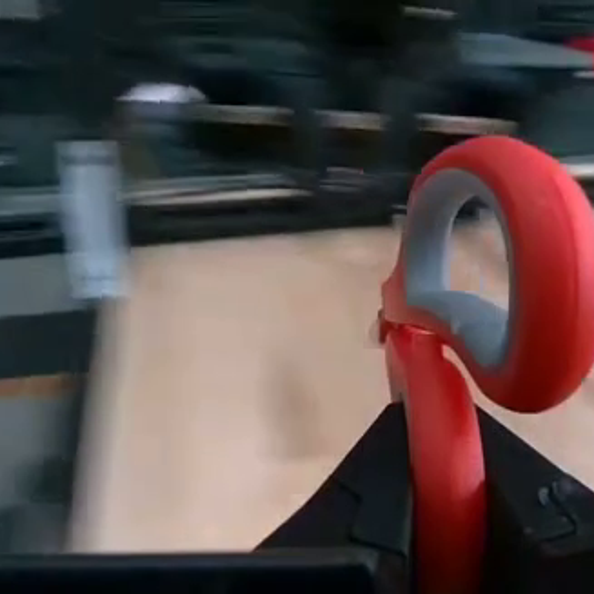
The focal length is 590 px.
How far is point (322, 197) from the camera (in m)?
0.65
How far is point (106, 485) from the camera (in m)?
0.32
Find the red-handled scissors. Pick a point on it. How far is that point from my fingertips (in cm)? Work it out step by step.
Where the fingertips would meet: at (431, 428), depth ≈ 10.9 cm
Red-handled scissors: at (522, 346), depth ≈ 7.0 cm
Ahead = object depth - fingertip depth = 7.0 - 10.9 = -3.9 cm
Right of the fingertips ≈ 0.7 cm
Down from the fingertips ≈ -1.6 cm
Distance = sqrt(ahead^2 + right^2 + down^2) = sqrt((-3.9)^2 + 0.7^2 + (-1.6)^2) = 4.3 cm
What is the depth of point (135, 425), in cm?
36.5
